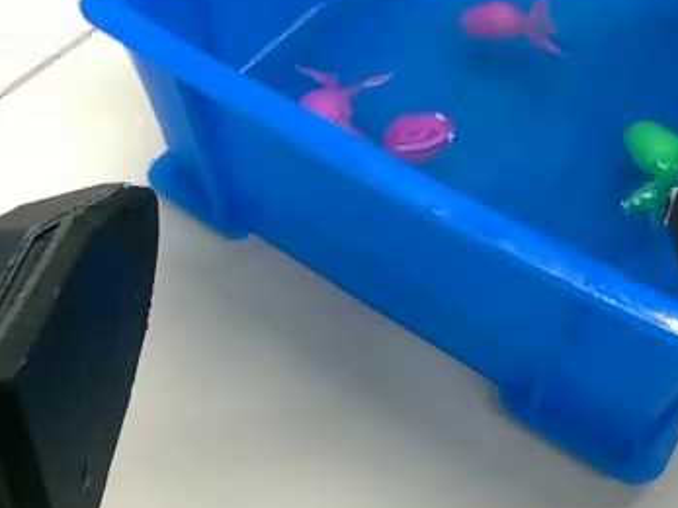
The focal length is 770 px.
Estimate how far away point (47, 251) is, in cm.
7.0
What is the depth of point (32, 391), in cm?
6.1
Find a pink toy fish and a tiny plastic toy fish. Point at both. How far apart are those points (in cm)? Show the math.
Pink toy fish: pixel (419, 135), depth: about 25.4 cm
Tiny plastic toy fish: pixel (657, 149), depth: about 23.8 cm
Gap across the image: about 7.3 cm
Depth gap = 25.4 - 23.8 = 1.6 cm
Total distance = sqrt(gap across the image^2 + depth gap^2) = sqrt(7.3^2 + 1.6^2) = 7.5 cm
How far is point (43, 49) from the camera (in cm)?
30.9
